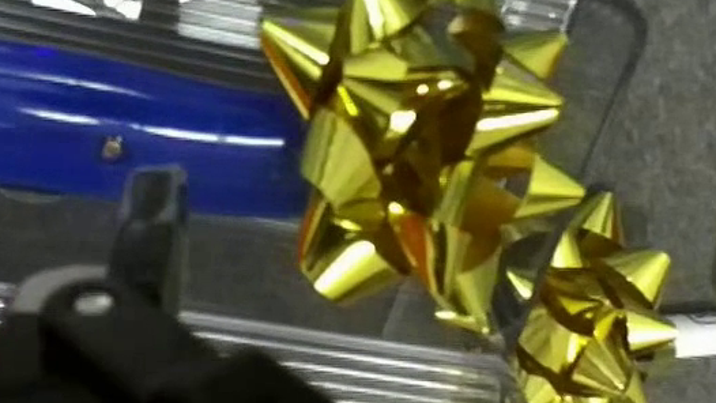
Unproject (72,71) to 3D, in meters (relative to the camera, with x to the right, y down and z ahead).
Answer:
(-0.055, -0.025, 0.186)

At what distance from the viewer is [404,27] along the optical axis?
176 mm

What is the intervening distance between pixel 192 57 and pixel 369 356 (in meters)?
0.084

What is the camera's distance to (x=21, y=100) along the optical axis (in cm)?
18.5

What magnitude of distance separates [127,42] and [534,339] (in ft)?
0.423

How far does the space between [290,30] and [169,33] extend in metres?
0.069

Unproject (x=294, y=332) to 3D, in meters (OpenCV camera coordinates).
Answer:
(-0.013, 0.026, 0.204)

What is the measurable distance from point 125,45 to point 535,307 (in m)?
0.123

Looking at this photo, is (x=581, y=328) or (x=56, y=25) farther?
(x=581, y=328)

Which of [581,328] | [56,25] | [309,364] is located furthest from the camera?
[581,328]

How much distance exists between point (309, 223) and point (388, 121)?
0.025 metres

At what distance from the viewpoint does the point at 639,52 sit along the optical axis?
0.854 feet

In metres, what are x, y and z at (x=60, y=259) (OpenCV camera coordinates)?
(-0.060, 0.012, 0.199)

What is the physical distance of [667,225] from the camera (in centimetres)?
29.3

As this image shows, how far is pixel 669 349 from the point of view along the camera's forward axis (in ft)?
0.944

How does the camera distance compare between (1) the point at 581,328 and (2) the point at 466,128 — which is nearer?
(2) the point at 466,128

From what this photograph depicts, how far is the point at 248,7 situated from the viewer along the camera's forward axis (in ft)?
0.767

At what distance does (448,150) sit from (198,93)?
0.168 ft

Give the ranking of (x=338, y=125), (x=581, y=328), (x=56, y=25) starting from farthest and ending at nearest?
(x=581, y=328) > (x=56, y=25) > (x=338, y=125)

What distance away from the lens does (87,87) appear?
18.7 cm

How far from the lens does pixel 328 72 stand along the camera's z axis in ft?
0.570

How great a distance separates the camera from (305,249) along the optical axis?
0.185 metres

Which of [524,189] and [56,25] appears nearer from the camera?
[524,189]
